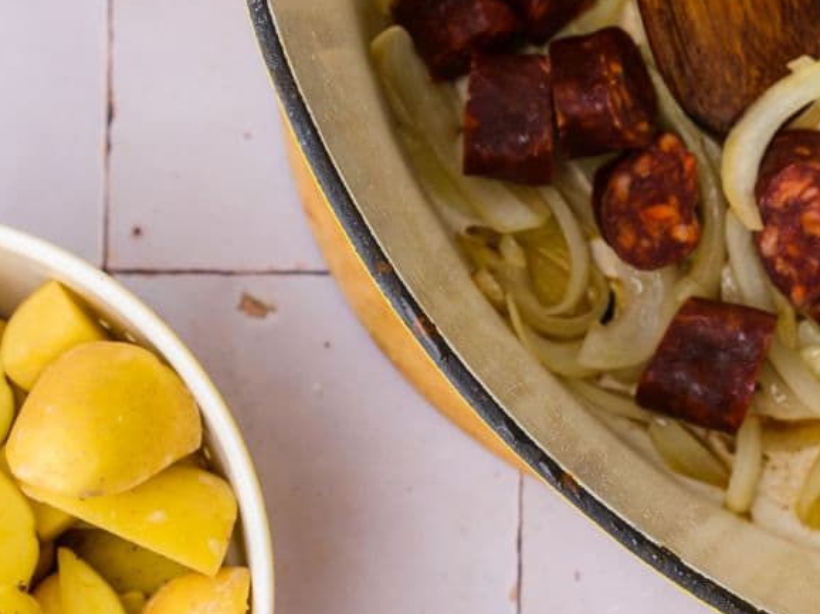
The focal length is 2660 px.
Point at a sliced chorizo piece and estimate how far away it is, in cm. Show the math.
Pixel: (809, 210)
Opposite edges: (800, 308), (810, 126)
Apparent size = √((810 - 800)² + (308 - 126)²) = 182 px
Real size ≈ 4.1 cm
Depth = focal length · real size / apparent size = 2660 · 4.1 / 182 = 59.9 cm
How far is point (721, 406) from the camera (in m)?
0.590
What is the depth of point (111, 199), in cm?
65.2
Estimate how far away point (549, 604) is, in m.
0.653
